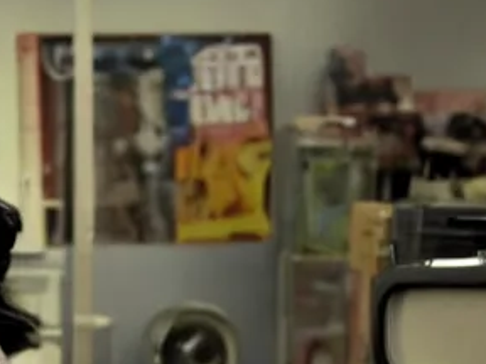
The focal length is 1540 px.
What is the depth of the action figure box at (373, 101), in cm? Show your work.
Edge pixels: (328, 55), (419, 155)
Physical span ≈ 28.0 cm
Apparent span = √((419 − 328)² + (155 − 55)²) = 135 px
Depth = focal length × physical span ÷ apparent span = 1540 × 28.0 ÷ 135 = 319.4 cm
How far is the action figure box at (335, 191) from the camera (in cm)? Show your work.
Edge pixels: (337, 137), (334, 254)
Physical span ≈ 24.1 cm
Apparent span = √((337 − 334)² + (254 − 137)²) = 117 px
Depth = focal length × physical span ÷ apparent span = 1540 × 24.1 ÷ 117 = 317.2 cm
